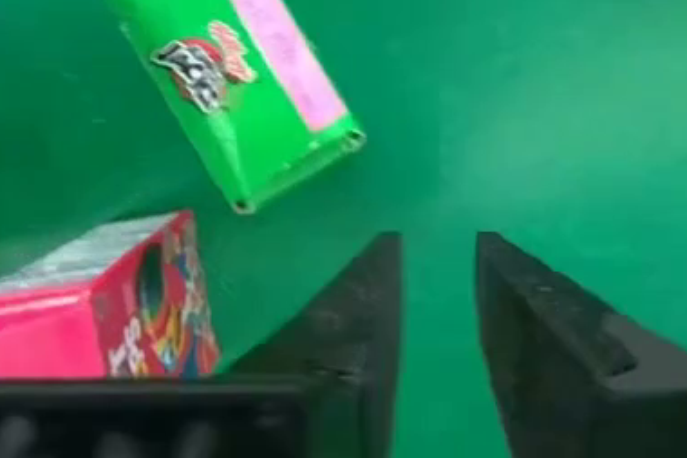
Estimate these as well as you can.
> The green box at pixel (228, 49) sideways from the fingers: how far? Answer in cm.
Left by 5.0 centimetres
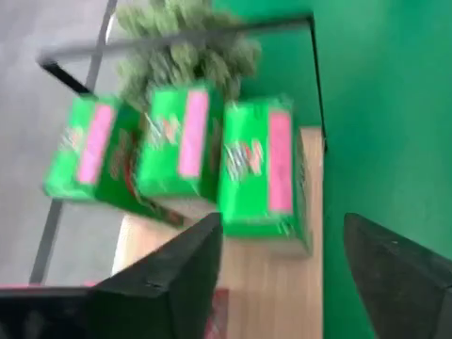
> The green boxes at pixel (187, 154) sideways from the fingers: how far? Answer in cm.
Left by 4.9 centimetres
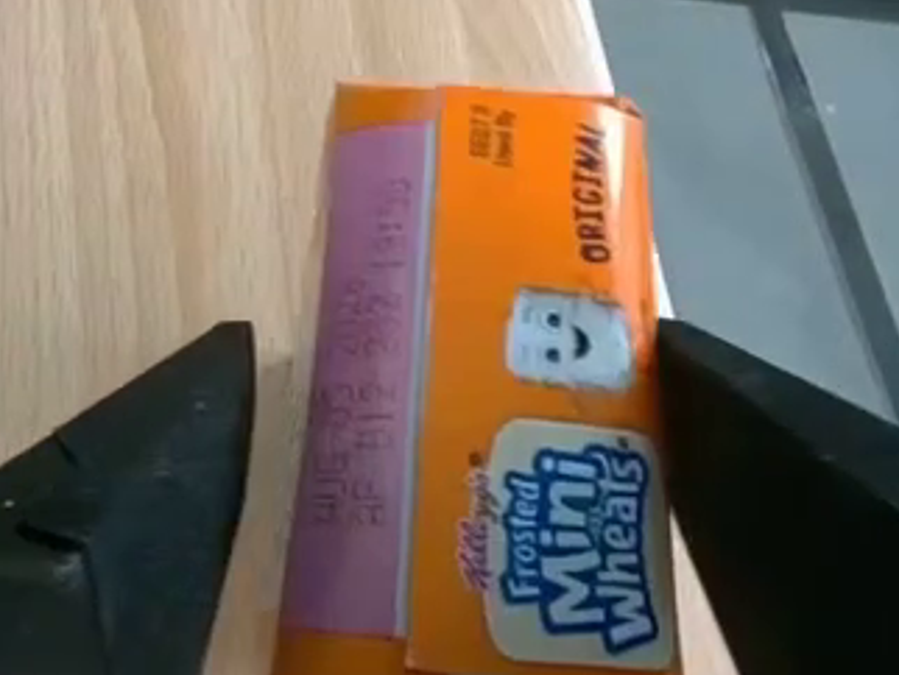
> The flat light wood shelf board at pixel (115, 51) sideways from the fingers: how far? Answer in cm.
Left by 8.0 centimetres
